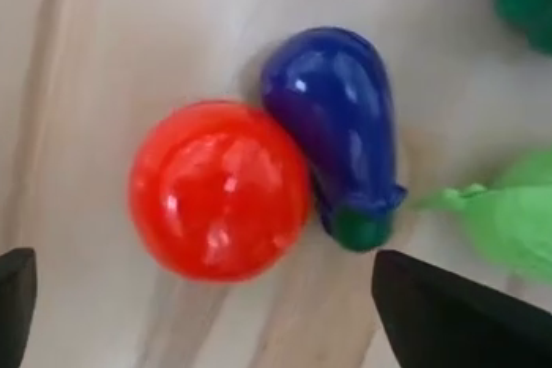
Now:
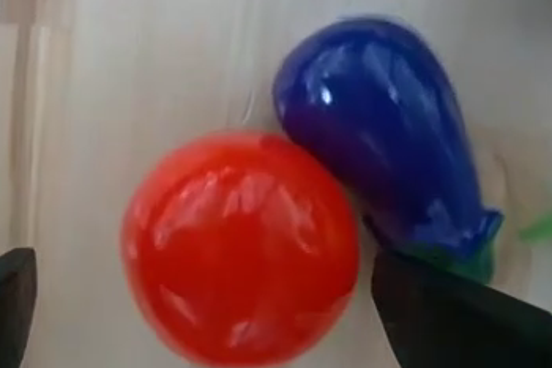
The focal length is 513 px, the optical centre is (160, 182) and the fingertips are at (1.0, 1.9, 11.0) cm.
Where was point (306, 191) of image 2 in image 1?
[278, 157]
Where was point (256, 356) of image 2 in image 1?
[222, 274]
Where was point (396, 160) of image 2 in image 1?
[345, 143]
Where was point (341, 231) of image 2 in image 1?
[299, 189]
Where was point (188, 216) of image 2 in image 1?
[190, 167]
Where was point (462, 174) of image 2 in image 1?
[387, 159]
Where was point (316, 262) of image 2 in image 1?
[281, 211]
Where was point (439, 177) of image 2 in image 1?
[371, 160]
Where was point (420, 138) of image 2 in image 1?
[363, 129]
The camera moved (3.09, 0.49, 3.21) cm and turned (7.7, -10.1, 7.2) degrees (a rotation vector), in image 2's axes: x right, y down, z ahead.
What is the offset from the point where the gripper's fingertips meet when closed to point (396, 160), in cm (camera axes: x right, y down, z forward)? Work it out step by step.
Same point in image 1: (345, 143)
Lens distortion: small
With the camera's turn undone = (345, 143) rotated by (-7.7, 10.1, -7.2) degrees = (451, 181)
Parallax in x = 451 − 396 = 55 px
Pixels from centre = 451 − 160 = 291 px
Depth = (focal length × move right − pixels from centre × move ahead) ÷ parallax = (513 × 3.09 − 291 × 3.21) ÷ 55 = (1585.17 − 934.11) ÷ 55 = 651.06 ÷ 55 = 11.8 cm
Right of the camera = (x − centre x) × depth ÷ focal length = (396 − 160) × 11.8 ÷ 513 = 5.4 cm
Down from the camera = (y − centre y) × depth ÷ focal length = (160 − 182) × 11.8 ÷ 513 = -0.5 cm
Offset = (right, down, depth) − fingertips = (5.4, -0.5, 11.8) − (1.0, 1.9, 11.0) = (4.4, -2.4, 0.8) cm
Is that point where the fingertips would close? no
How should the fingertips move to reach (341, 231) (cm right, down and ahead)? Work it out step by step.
Same point in image 1: (299, 189)
Lens distortion: small
With the camera's turn undone = (299, 189) rotated by (-7.7, 10.1, -7.2) degrees = (408, 236)
Parallax in x = 408 − 341 = 67 px
Pixels from centre = 408 − 160 = 248 px
Depth = (focal length × move right − pixels from centre × move ahead) ÷ parallax = (513 × 3.09 − 248 × 3.21) ÷ 67 = (1585.17 − 796.08) ÷ 67 = 789.09 ÷ 67 = 11.8 cm
Right of the camera = (x − centre x) × depth ÷ focal length = (341 − 160) × 11.8 ÷ 513 = 4.2 cm
Down from the camera = (y − centre y) × depth ÷ focal length = (231 − 182) × 11.8 ÷ 513 = 1.1 cm
Offset = (right, down, depth) − fingertips = (4.2, 1.1, 11.8) − (1.0, 1.9, 11.0) = (3.2, -0.8, 0.8) cm
Is that point where the fingertips would close? maybe
